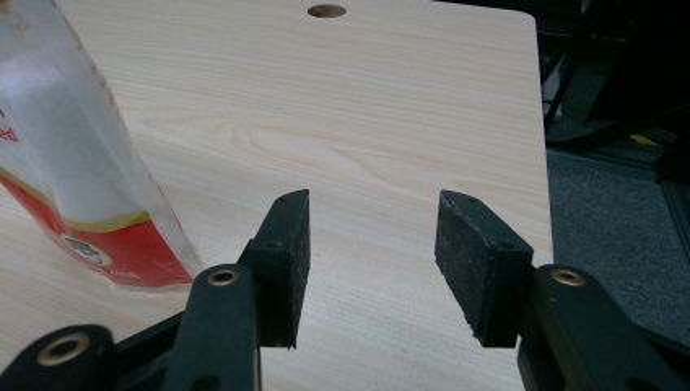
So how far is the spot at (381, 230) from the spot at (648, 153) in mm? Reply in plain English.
approx 1426 millimetres
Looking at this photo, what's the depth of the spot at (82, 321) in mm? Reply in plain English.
Approximately 167 millimetres.
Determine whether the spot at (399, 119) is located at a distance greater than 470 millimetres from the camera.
No
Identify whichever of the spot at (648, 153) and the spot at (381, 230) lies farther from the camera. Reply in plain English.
The spot at (648, 153) lies farther out.
